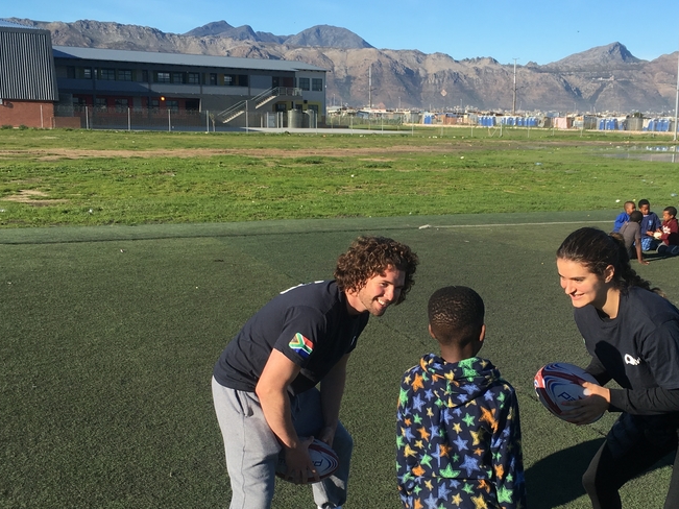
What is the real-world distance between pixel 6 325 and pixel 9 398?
204 cm

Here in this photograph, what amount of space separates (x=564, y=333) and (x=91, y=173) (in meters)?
19.0

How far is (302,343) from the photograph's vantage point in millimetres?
3042

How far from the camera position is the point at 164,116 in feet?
221

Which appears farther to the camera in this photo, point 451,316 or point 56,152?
point 56,152

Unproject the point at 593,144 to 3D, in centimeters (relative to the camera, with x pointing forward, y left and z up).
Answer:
(5562, -1791, 775)

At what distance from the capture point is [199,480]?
4688mm

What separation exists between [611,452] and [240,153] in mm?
32026

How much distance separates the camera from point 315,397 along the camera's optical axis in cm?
369

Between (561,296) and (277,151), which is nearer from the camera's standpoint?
(561,296)

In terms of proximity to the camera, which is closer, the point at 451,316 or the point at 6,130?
the point at 451,316

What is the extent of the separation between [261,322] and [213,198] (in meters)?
15.9

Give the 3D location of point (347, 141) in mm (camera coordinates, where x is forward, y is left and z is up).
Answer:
(48986, -538, 6863)

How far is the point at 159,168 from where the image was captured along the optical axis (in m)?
26.1

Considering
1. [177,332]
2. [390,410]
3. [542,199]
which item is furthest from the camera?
[542,199]

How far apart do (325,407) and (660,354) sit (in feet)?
4.95

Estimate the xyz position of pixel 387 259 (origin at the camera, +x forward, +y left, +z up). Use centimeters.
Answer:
(305, -18, -2)

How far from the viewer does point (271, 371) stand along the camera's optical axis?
10.1 ft

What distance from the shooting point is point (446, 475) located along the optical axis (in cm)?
268

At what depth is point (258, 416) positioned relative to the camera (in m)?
3.29

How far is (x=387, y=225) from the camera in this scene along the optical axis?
14915mm

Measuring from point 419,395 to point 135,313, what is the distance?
6.06 m

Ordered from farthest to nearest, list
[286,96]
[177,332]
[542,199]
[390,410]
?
[286,96]
[542,199]
[177,332]
[390,410]
